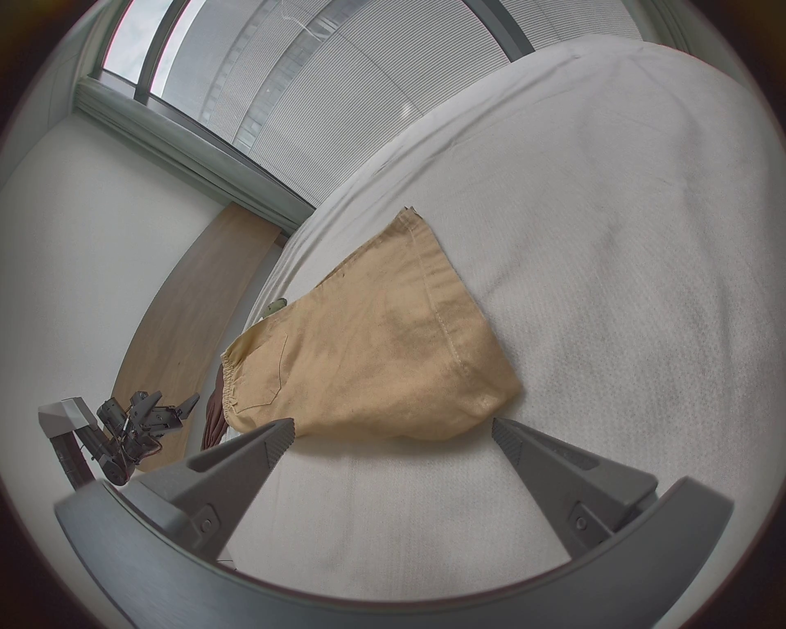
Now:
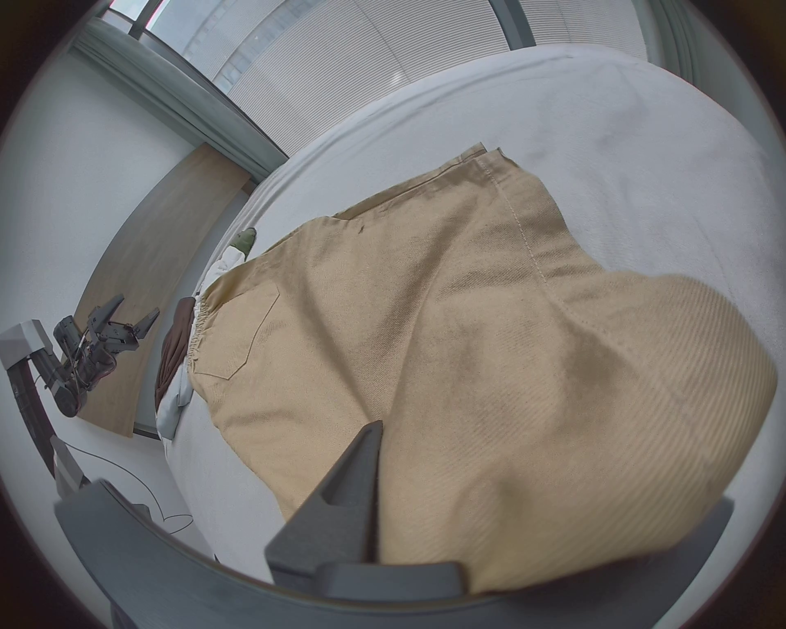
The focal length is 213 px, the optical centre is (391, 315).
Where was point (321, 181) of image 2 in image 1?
[342, 254]
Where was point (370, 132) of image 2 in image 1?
[386, 189]
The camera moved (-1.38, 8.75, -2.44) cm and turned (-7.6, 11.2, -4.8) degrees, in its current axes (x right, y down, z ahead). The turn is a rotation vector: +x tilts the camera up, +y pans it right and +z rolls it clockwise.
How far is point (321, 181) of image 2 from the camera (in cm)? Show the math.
Same point in image 1: (342, 254)
Lens distortion: too large to triangulate
Depth by eye ≈ 35.3 cm
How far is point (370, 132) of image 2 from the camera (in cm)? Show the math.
Same point in image 1: (386, 189)
Lens distortion: too large to triangulate
Depth by eye ≈ 36.5 cm
